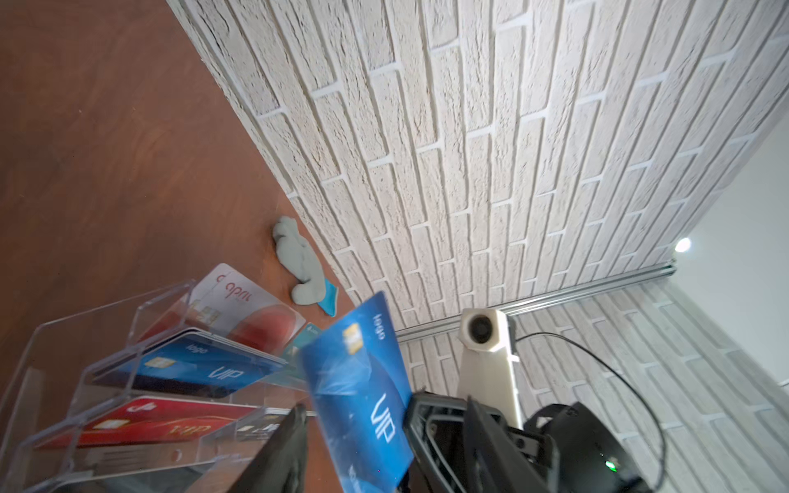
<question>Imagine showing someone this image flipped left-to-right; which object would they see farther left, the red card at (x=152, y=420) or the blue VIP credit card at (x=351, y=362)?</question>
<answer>the blue VIP credit card</answer>
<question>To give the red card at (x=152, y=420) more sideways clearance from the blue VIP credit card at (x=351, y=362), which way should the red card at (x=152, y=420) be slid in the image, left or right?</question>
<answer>left</answer>
